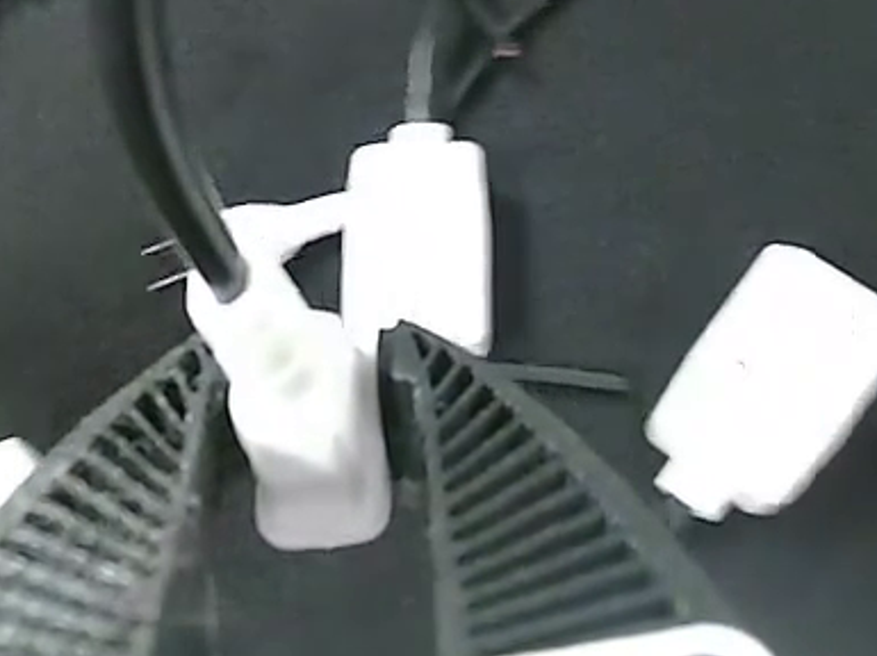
Operator: If you measured the loose white block @ (782, 376) with a tape, what would you get along its longest side?
A) 26 mm
B) 6 mm
C) 57 mm
D) 12 mm
Robot: C
Operator: Measure the loose white block @ (782, 376) to the white socket block @ (417, 244), straight line.
A) 116 mm
B) 79 mm
Robot: B
